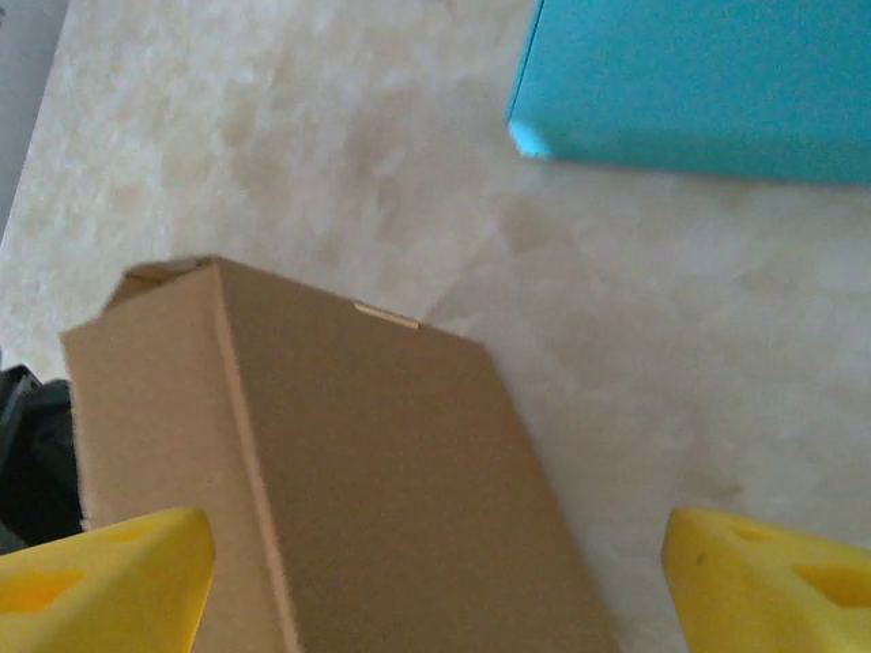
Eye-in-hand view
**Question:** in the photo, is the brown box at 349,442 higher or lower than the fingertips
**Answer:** Higher.

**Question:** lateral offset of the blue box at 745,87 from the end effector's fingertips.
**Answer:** 4.7 in right.

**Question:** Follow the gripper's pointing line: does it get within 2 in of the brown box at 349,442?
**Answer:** Yes.

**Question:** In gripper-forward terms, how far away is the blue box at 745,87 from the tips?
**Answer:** 6.1 in.

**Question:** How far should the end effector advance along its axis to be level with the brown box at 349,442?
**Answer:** 2.1 in.

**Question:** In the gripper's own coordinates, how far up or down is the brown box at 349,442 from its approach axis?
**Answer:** 0.8 in down.

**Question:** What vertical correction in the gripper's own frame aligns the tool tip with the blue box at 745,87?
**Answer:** 2.7 in up.

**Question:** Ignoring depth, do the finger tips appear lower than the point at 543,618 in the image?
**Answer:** No.

